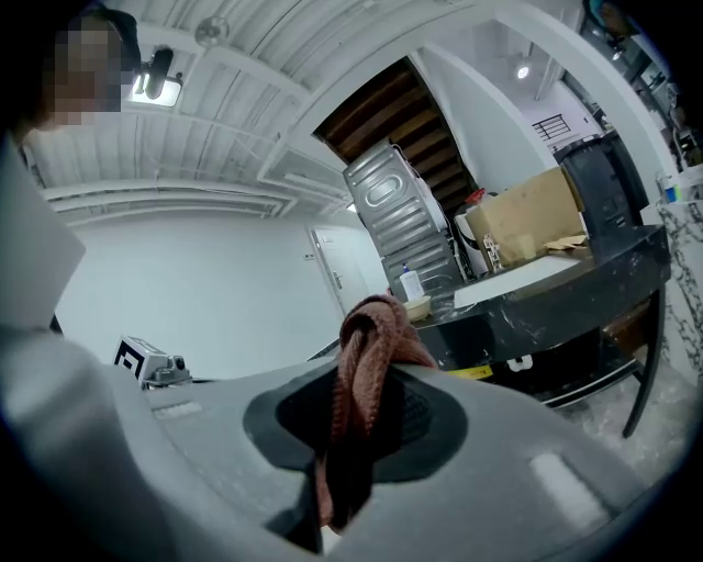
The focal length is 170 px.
depth from camera for the spot at pixel x=445, y=169
Answer in feet. A rough figure will do. Leave out the unit. Answer: 6
How much more remote from the camera is the spot at pixel x=241, y=279 than the cloth at x=368, y=361 in feet? A rough figure will do. Leave out the unit. Answer: 6
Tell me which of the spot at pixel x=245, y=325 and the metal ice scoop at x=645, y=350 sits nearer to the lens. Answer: No metal ice scoop in this image
